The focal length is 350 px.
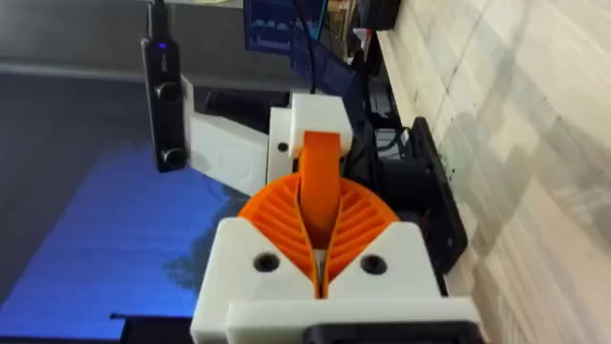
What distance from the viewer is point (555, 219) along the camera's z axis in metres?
0.230

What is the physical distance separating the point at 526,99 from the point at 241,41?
2433 mm

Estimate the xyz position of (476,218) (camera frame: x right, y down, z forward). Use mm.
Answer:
(155, 48, 325)

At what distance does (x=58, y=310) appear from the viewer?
1.762m

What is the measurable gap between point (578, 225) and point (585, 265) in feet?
0.075

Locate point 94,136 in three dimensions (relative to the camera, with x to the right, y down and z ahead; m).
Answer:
(-1.393, -0.201, 2.263)

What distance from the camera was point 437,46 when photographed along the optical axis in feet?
1.453

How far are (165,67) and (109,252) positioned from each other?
1969 millimetres

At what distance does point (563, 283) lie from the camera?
0.220 m

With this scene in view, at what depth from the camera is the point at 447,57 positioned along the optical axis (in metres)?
0.411

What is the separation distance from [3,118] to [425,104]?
281.0 centimetres

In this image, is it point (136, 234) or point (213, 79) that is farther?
point (213, 79)

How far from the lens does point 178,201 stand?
210.7 centimetres

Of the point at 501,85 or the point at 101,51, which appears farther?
the point at 101,51

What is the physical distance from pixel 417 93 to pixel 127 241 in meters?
1.939

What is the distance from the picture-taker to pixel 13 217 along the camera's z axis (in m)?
1.968

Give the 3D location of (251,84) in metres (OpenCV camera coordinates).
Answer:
(-0.443, -0.630, 2.664)

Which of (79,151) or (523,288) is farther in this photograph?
(79,151)

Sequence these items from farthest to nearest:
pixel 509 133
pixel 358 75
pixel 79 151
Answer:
pixel 79 151, pixel 358 75, pixel 509 133

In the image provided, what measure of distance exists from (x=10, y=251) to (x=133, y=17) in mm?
1540

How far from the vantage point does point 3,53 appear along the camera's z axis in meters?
2.371

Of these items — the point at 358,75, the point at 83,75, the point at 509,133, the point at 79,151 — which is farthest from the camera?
the point at 83,75

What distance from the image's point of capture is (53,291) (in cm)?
179.9
